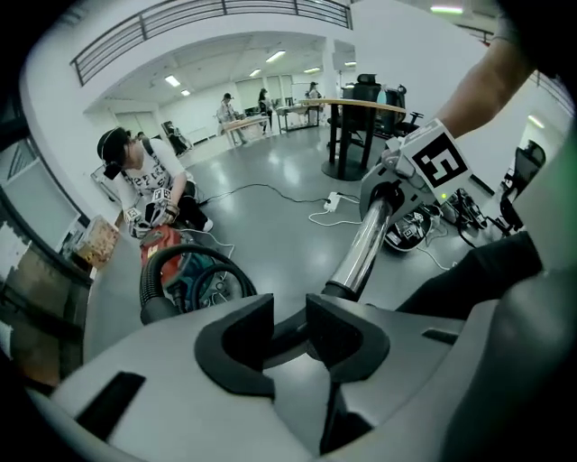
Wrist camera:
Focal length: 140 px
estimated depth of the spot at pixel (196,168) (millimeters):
2302
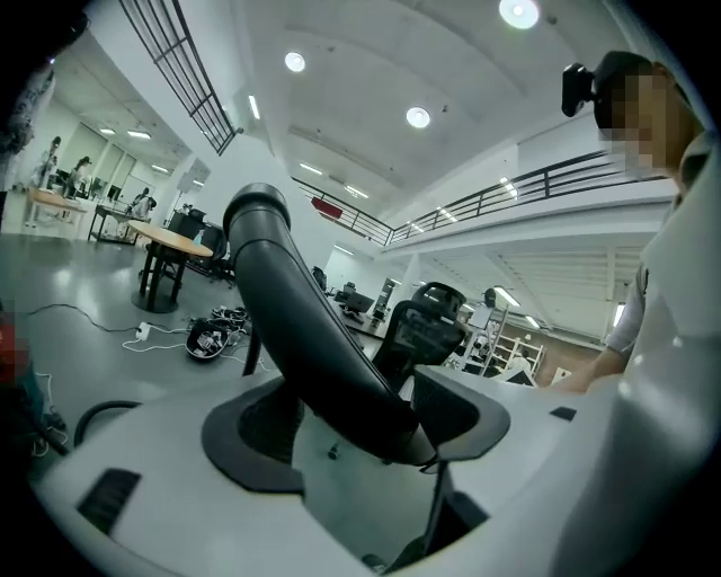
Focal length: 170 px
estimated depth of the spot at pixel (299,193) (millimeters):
3878
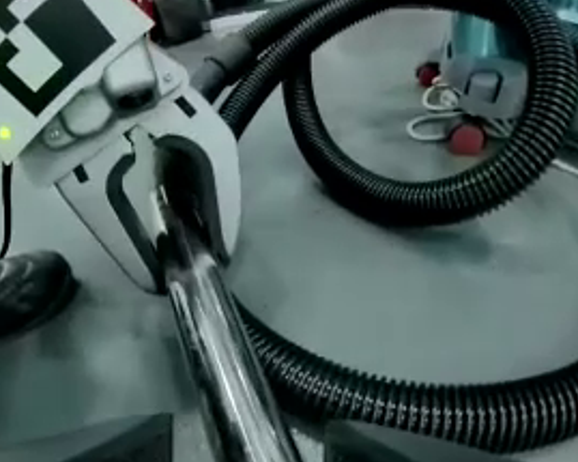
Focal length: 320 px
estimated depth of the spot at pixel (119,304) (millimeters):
263
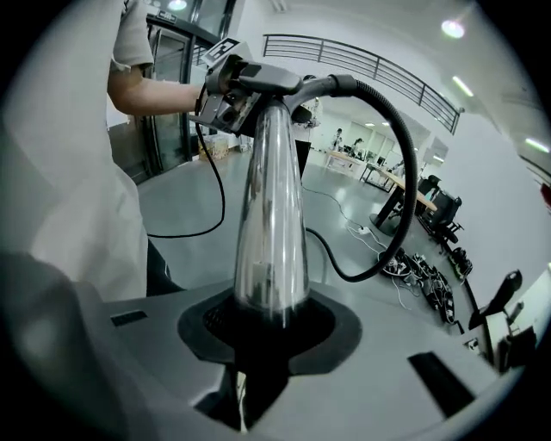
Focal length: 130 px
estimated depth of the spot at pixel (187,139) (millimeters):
2105
